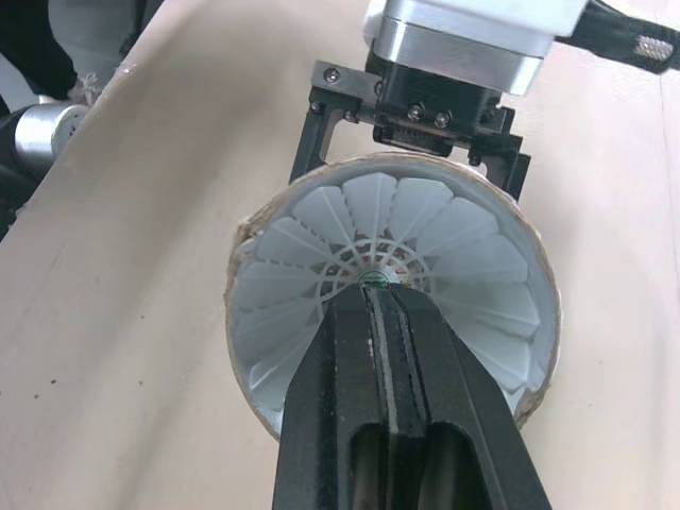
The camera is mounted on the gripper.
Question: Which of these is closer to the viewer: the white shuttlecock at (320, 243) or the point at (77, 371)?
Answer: white shuttlecock at (320, 243)

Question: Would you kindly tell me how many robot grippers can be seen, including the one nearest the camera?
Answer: Two grippers can be seen.

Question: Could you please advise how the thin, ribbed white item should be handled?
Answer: Gently, without crushing its skirt

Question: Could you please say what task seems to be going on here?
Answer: Putting a shuttlecock in a tube, or taking it out

